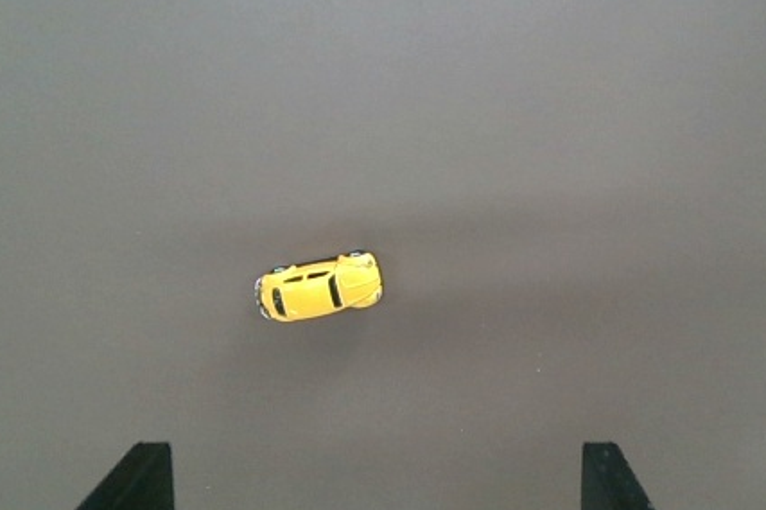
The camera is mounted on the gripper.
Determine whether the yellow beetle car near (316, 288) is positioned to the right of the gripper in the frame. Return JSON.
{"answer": false}

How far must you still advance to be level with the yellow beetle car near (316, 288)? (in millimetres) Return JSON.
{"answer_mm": 431}

